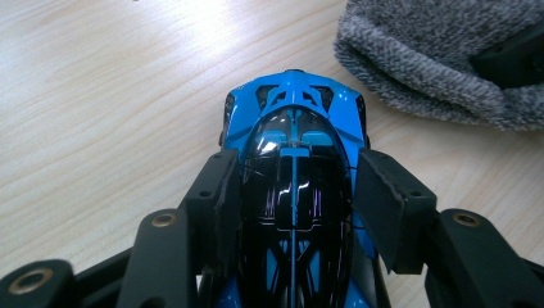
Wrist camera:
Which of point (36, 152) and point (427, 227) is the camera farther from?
That would be point (36, 152).
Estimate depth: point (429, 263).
Its depth is about 6.5 cm.
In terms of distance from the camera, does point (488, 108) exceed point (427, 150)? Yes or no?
No
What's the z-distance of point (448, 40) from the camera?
12.3 cm from the camera.
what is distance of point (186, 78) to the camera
Close to 17.3 cm.
